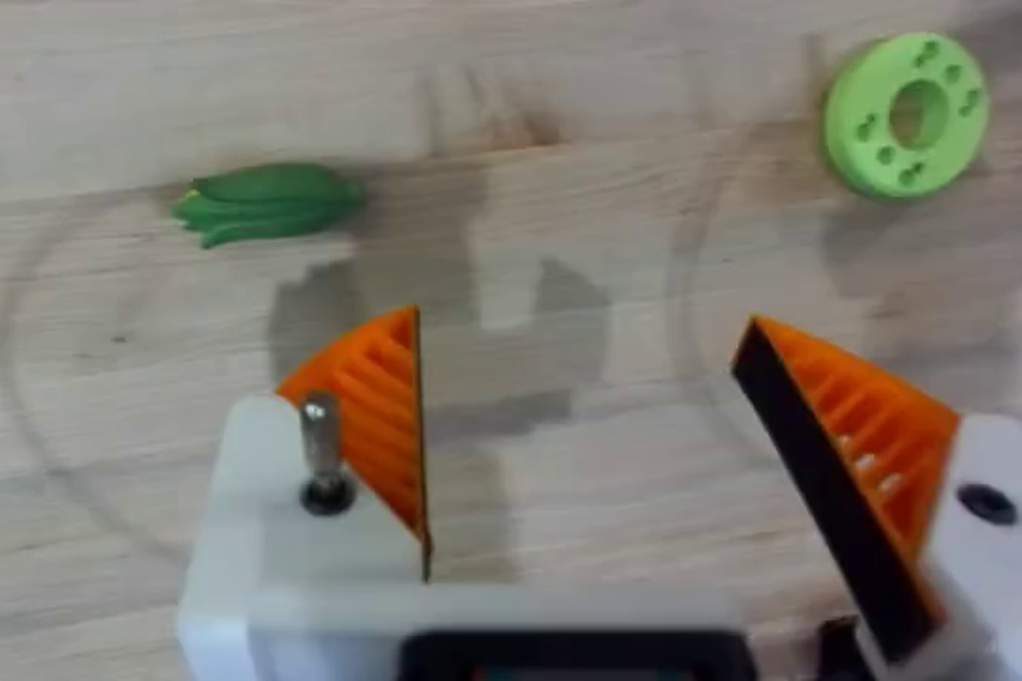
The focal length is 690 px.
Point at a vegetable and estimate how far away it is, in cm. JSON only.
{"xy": [269, 199], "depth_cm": 35.9}
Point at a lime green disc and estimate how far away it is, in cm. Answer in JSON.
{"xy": [909, 114], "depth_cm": 40.4}
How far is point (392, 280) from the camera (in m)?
0.39
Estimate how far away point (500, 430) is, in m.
0.40
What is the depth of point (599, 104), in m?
0.40
